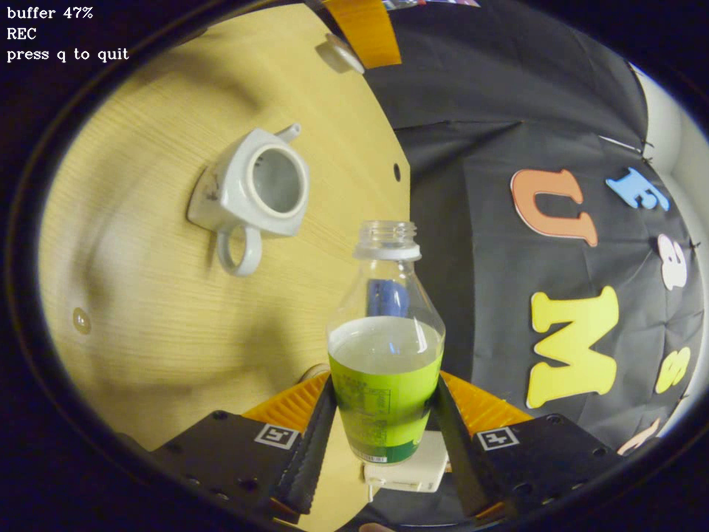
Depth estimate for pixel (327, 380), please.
Approximately 12.8 cm.
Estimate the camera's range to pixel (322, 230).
I'd say 31.0 cm.
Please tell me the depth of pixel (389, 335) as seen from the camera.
10.3 cm from the camera.
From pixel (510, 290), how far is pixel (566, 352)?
Straight line: 26.5 cm.
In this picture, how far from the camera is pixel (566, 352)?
Maybe 38.4 cm.
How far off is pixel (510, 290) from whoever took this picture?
Roughly 51.4 cm.
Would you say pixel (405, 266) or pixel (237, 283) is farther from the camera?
My answer is pixel (237, 283).
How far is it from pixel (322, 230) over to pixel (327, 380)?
It comes to 22.6 cm.
